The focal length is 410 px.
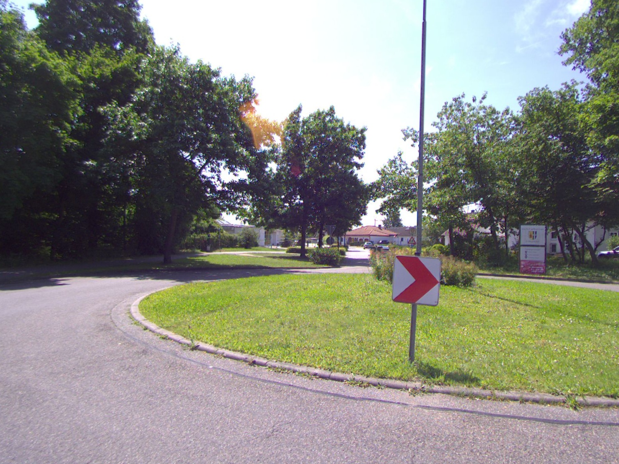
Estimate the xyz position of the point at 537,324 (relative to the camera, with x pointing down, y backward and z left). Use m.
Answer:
(1.38, -6.39, -3.55)

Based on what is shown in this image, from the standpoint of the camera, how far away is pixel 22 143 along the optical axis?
49.4 ft

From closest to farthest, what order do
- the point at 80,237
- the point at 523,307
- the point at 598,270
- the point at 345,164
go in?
the point at 523,307, the point at 598,270, the point at 80,237, the point at 345,164

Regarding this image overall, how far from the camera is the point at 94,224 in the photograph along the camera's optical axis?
2441 cm

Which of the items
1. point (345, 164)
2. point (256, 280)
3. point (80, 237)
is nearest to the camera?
point (256, 280)

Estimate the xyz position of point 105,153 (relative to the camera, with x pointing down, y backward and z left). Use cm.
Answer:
(-334, -1844, 908)

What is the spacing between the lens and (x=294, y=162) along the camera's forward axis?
115 ft

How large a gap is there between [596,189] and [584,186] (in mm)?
572

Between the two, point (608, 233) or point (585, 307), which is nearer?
point (585, 307)

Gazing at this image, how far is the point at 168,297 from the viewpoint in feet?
28.6

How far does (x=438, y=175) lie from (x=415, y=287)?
31.0 metres

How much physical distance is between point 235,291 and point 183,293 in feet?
3.72

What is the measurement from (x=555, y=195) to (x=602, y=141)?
8.51 meters

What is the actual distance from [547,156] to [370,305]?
22.5m

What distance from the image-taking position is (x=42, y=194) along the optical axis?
69.5ft

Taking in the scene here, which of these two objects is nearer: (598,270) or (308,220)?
(598,270)

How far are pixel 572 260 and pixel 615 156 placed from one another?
8.14 m

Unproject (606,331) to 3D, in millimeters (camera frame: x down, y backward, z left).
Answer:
(1411, -6058, -4369)

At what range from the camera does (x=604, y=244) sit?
37.5m

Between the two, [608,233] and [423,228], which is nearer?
[608,233]

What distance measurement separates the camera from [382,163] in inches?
1325

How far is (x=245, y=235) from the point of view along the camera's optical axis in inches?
2127

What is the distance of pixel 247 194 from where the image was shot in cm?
2446
